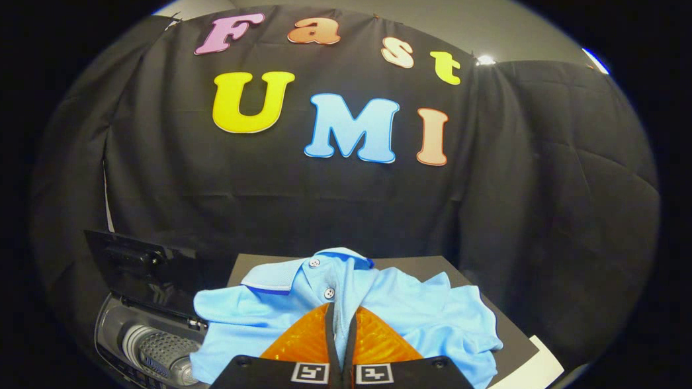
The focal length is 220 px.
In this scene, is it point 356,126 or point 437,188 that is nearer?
point 356,126

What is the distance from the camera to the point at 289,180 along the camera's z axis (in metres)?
0.806

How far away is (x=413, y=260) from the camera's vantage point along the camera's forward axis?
37.0 centimetres

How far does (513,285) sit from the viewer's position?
2.023 ft

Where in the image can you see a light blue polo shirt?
(381, 303)

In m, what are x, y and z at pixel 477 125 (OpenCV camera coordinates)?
(0.682, -0.443, 0.938)

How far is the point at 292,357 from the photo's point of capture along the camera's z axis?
6.5 centimetres

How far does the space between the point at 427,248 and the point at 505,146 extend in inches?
27.99

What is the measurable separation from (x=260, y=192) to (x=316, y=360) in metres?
0.792

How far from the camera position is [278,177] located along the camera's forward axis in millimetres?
793

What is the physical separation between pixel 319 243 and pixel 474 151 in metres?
0.905

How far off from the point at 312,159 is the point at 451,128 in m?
0.684

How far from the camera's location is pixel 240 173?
0.750 meters

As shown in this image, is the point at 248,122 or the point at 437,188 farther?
the point at 437,188

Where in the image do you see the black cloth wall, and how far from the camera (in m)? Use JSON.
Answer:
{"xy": [249, 192], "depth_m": 0.772}

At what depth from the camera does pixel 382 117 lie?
84.0cm

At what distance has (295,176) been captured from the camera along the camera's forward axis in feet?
2.654

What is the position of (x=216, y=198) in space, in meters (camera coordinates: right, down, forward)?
(-0.500, 0.001, 0.735)
